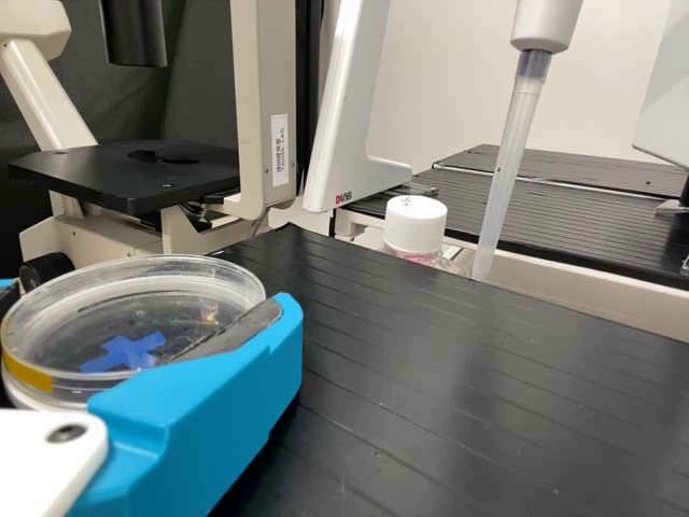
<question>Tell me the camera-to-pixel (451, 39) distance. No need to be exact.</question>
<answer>Around 1057 millimeters.</answer>
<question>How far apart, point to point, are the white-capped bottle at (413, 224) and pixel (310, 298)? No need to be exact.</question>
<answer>Around 87 millimeters.</answer>
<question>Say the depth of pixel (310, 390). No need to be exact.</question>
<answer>Around 164 millimeters.</answer>
